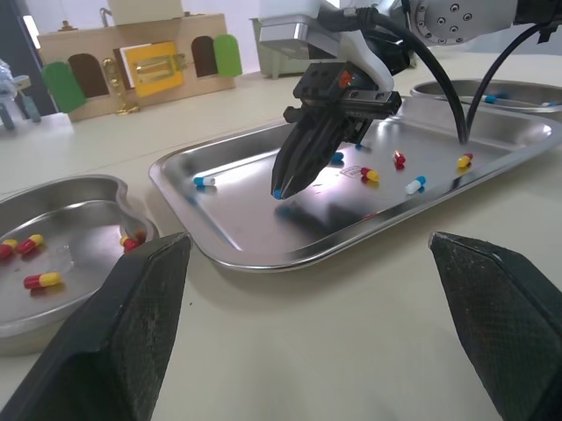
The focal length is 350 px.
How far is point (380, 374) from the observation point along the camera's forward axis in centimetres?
13.1

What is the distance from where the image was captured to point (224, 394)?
0.130m

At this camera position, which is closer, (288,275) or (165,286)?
(165,286)

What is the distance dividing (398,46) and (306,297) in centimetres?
19.8

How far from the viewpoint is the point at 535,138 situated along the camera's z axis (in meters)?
0.279

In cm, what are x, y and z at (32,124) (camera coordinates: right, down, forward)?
(-43.4, -15.2, 59.0)

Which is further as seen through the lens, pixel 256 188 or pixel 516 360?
pixel 256 188

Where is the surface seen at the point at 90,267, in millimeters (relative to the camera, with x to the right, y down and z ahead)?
(-120, 35, 212)

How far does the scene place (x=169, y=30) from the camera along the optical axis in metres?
0.578

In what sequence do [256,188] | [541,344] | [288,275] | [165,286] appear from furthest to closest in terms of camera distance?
[256,188], [288,275], [165,286], [541,344]

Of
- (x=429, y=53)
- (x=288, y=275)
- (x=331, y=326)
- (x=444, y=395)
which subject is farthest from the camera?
(x=429, y=53)

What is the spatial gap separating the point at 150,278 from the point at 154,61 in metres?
0.599

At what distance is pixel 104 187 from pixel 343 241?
206 mm

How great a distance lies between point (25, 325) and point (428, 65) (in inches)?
10.76

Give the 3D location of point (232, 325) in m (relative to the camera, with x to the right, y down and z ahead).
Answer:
(-0.023, 0.052, 0.157)

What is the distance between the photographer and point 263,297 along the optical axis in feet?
0.560

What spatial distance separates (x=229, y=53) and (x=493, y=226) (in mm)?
575

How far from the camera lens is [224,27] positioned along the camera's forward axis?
625 millimetres

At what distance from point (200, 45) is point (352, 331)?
611 millimetres

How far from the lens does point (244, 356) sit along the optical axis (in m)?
0.144

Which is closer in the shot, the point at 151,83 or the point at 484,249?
the point at 484,249

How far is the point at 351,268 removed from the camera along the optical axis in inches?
7.25

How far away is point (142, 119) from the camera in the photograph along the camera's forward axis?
1.755 feet
